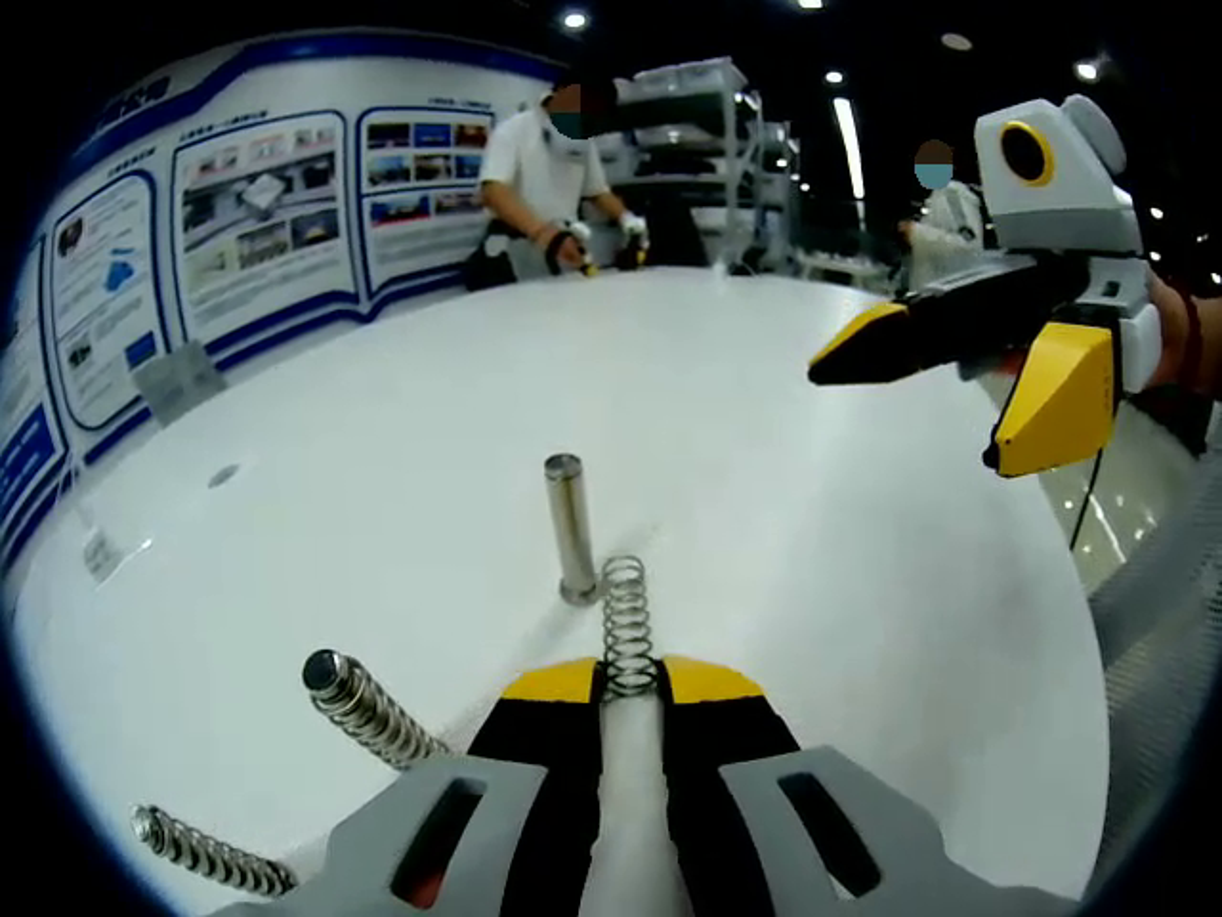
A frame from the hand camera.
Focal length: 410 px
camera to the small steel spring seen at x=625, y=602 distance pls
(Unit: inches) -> Its depth is about 5.7 inches.
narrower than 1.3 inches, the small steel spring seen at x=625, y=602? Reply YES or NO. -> YES
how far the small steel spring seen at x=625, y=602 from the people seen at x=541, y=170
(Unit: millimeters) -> ~1469 millimeters
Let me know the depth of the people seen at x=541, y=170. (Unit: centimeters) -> Somewhere near 110.5 centimeters.
